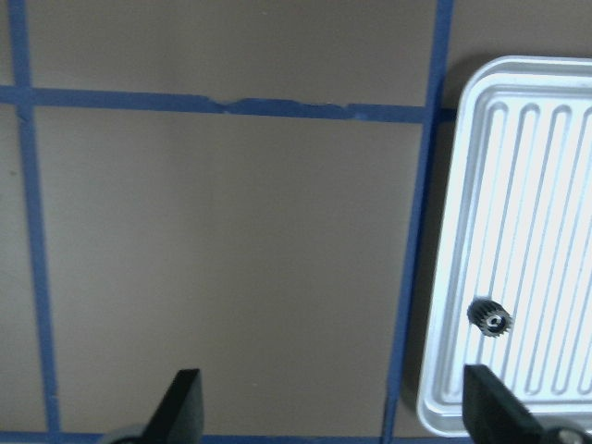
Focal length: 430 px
1. Please work out how wide the small black toothed gear is. Measure in cm. Digits only.
2.2
2. Along the viewing direction, how far away is the small black toothed gear in cm? Digits only.
29.7
3. How long is the small black toothed gear, as best you can tell in cm? Digits only.
3.1
